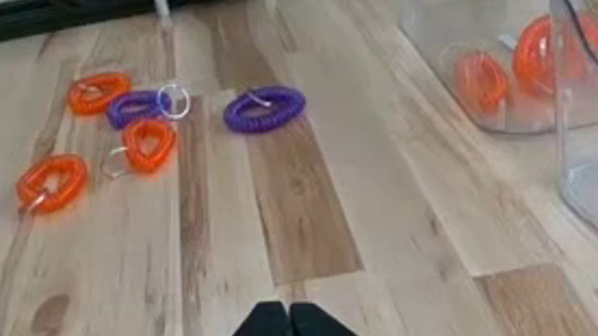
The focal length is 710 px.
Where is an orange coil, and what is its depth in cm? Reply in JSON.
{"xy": [66, 165], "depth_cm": 46.8}
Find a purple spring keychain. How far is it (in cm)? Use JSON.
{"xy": [267, 107], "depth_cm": 49.5}
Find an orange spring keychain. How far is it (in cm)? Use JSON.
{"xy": [146, 131], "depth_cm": 49.6}
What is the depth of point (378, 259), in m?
0.342
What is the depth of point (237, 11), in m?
0.691
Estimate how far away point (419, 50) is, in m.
0.528
